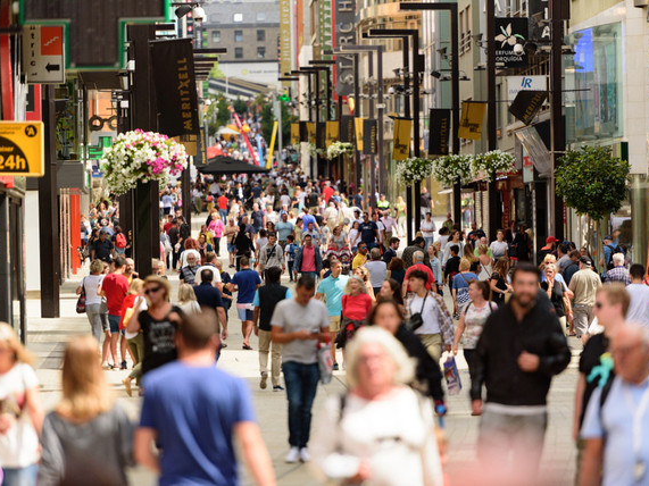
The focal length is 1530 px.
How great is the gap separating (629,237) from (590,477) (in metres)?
27.0

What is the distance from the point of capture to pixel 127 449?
7.17 meters

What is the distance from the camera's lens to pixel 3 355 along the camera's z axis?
850 centimetres

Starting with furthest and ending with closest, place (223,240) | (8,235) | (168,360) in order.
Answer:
(223,240) > (8,235) > (168,360)

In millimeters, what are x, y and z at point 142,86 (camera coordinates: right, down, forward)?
(-2699, -2319, 22725)

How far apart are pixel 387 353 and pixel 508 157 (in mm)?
34627

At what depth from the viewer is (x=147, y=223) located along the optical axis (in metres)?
22.2

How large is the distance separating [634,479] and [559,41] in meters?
23.3

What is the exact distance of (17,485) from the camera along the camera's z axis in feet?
27.7

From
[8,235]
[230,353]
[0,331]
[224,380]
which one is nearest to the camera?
[224,380]

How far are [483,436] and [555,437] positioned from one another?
446 cm

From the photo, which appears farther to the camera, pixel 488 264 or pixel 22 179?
pixel 488 264

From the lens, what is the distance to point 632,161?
111 ft

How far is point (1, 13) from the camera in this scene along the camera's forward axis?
17675mm

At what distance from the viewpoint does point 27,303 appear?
102 feet

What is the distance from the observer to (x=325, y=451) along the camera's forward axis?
6.82 metres

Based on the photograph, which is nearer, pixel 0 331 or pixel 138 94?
pixel 0 331

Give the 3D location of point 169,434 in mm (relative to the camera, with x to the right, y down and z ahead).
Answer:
(-667, 826, 6603)

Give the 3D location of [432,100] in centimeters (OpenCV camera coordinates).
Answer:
(508, -670, 7202)

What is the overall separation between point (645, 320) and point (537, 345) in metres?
6.47

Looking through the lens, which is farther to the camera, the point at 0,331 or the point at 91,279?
the point at 91,279

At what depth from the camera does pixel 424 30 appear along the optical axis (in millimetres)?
77080

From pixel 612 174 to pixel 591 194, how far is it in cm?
77
